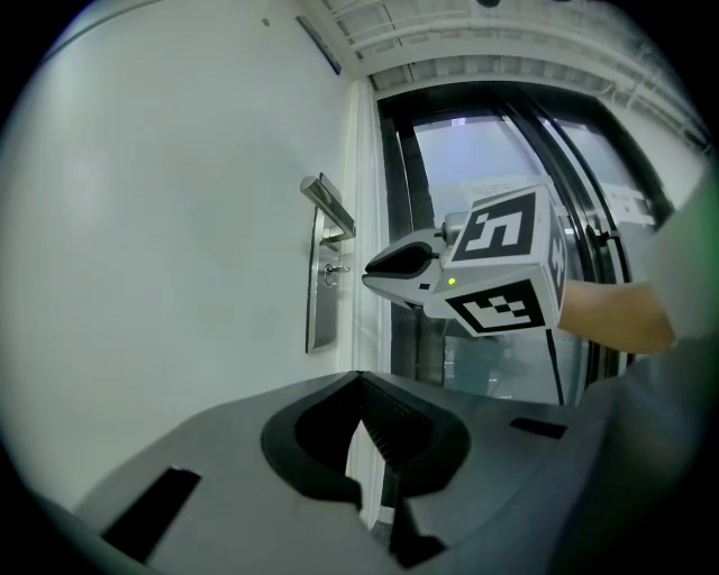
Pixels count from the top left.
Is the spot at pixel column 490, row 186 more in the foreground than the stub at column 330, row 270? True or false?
false
